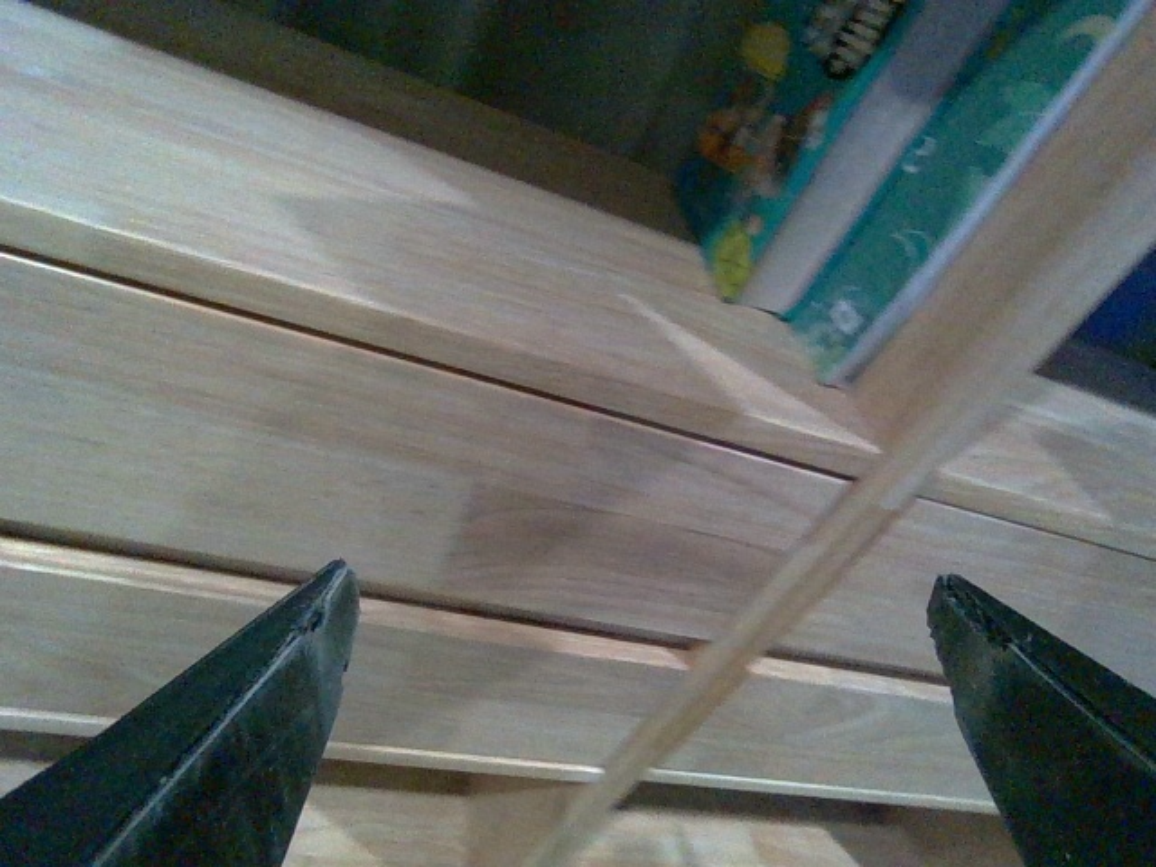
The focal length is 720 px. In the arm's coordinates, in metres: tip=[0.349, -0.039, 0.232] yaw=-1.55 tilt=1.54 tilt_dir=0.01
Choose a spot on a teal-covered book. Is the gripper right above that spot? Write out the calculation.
Teal-covered book: pixel (1021, 82)
Going straight down, the gripper lands at: (484, 841)
Gap right in the picture ≈ 0.141 m
Gap up in the picture ≈ 0.247 m
Picture right, in the arm's axes = (cos(yaw), sin(yaw)) = (cos(-1.55), sin(-1.55)) = (0.021, -1.000)
Picture up, in the arm's axes = (-sin(yaw), cos(yaw)) = (1.000, 0.021)
Move = gap right × picture right + gap up × picture up = 0.141 × (0.021, -1.000) + 0.247 × (1.000, 0.021) = (0.250, -0.136) m
New position = tip + move = (0.349, -0.039) + (0.250, -0.136) = (0.599, -0.175) m
Length of the move = √(0.250² + (-0.136)²) = 0.285 m
Lined up (within 0.02 m)? 0.285 ≥ 0.02, so no
